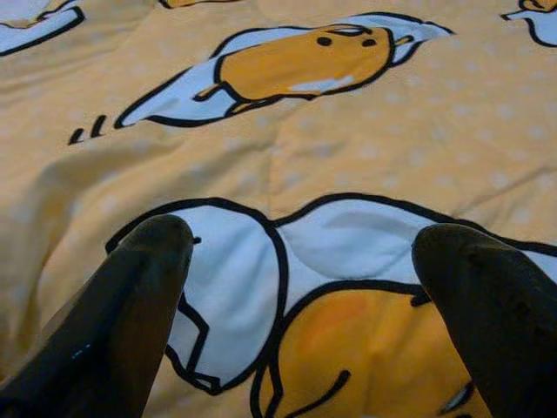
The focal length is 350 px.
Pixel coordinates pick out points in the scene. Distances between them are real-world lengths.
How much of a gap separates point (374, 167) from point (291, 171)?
0.051 meters

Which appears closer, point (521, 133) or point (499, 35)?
point (521, 133)

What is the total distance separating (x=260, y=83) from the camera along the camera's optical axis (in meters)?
0.265

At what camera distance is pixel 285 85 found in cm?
26.2

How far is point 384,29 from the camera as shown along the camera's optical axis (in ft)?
1.027

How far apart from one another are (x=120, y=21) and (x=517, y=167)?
1.201ft

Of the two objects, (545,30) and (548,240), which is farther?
(545,30)

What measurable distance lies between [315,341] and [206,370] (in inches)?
2.51

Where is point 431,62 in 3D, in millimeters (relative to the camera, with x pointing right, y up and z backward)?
(122, 113, -278)

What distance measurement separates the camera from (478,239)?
3.25 inches

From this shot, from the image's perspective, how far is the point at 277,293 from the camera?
192mm

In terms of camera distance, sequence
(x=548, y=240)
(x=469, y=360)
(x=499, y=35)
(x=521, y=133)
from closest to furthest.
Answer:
(x=469, y=360)
(x=548, y=240)
(x=521, y=133)
(x=499, y=35)

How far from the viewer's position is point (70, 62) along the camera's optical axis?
300 millimetres

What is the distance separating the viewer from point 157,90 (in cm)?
26.5

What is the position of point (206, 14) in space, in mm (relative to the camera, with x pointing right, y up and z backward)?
(-72, 196, -362)

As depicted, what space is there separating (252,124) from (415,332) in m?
0.159

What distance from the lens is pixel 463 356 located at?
8.3 centimetres

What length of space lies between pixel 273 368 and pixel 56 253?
0.453 ft

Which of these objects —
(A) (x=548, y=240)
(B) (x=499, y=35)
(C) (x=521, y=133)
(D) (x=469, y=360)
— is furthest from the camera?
(B) (x=499, y=35)

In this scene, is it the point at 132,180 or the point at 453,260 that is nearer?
the point at 453,260

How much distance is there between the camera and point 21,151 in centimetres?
22.8

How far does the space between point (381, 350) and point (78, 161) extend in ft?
0.679

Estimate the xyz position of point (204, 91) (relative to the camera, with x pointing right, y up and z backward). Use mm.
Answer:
(-54, 84, -261)
